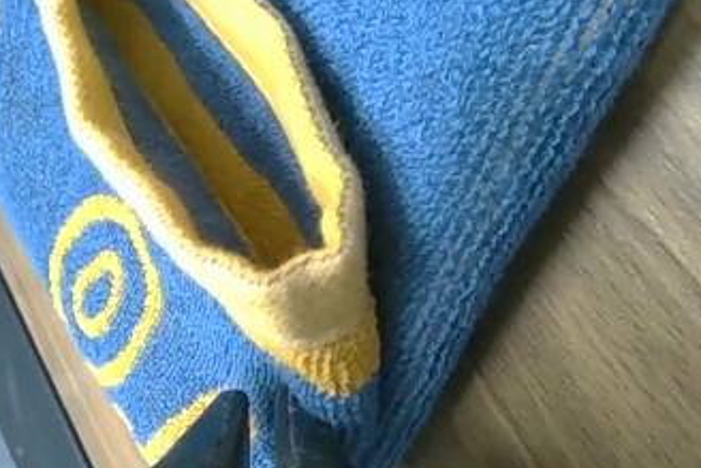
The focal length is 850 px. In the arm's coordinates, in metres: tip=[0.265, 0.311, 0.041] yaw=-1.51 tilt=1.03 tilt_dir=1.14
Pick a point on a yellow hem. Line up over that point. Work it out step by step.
Yellow hem: at (319, 323)
Spot straight below the gripper: (263, 406)
Offset right in the picture ~ 0.027 m
Offset up in the picture ~ 0.030 m
Picture right, in the arm's axes = (cos(yaw), sin(yaw)) = (cos(-1.51), sin(-1.51)) = (0.061, -0.998)
Picture up, in the arm's axes = (-sin(yaw), cos(yaw)) = (0.998, 0.061)
Move = offset right * picture right + offset up * picture up = 0.027 * (0.061, -0.998) + 0.030 * (0.998, 0.061) = (0.032, -0.025) m
Target = tip + move = (0.265, 0.311) + (0.032, -0.025) = (0.297, 0.286) m
Distance to move = sqrt(0.032**2 + (-0.025)**2) = 0.041 m
Lined up already (within 0.02 m)? 0.041 >= 0.02, so no
